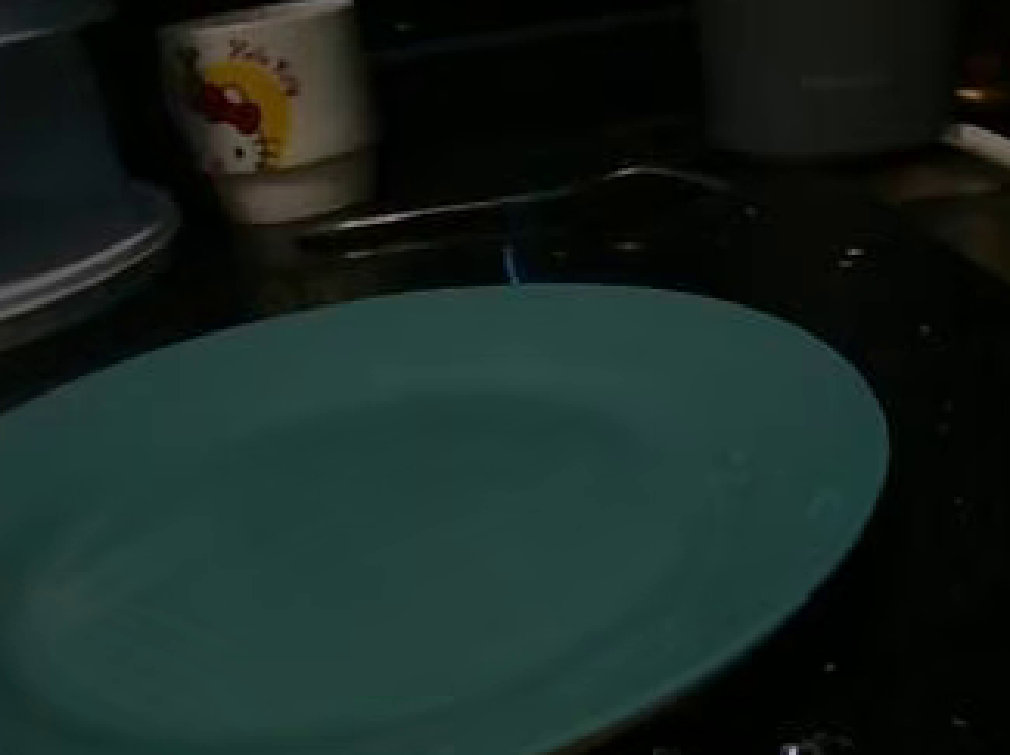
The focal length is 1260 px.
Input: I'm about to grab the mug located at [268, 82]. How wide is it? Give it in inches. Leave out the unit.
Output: 3.1
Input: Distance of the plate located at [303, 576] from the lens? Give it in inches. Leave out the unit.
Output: 10.4
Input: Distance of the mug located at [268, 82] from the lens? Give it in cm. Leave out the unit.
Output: 51.0
